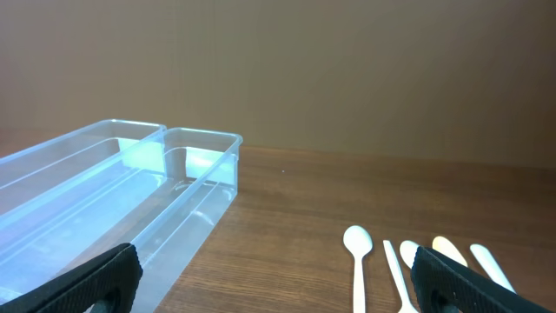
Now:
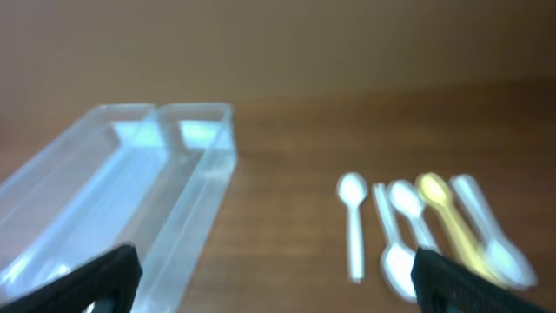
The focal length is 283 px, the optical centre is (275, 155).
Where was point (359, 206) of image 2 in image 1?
[363, 259]
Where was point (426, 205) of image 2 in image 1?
hidden
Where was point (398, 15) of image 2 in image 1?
[409, 88]
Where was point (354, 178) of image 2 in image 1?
[359, 231]
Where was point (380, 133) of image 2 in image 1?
[387, 193]
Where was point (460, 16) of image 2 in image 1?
[465, 98]
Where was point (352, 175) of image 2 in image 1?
[357, 227]
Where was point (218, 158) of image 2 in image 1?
[215, 185]
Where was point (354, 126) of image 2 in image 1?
[360, 184]
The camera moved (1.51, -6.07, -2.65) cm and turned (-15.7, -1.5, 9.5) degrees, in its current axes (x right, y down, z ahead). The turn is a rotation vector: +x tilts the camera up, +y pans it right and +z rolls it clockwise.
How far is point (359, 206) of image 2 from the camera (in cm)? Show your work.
Same point in image 1: (363, 259)
Lens distortion: small
Without the rotation = (363, 259) rotated by (15.7, 1.5, -9.5) degrees = (375, 163)
Disparity in y = 163 - 206 = -43 px
Pixels from centre = 163 - 155 = 8 px
Depth = (focal length * move down - pixels from centre * move ahead) / disparity = (283 * (-6.07) - 8 * (-2.65)) / (-43) = (-1717.81 - (-21.2)) / (-43) = -1696.61 / (-43) = 39.5 cm
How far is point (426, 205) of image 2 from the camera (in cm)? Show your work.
Same point in image 1: hidden, so can't triangulate
Depth by eye ~ 37.6 cm
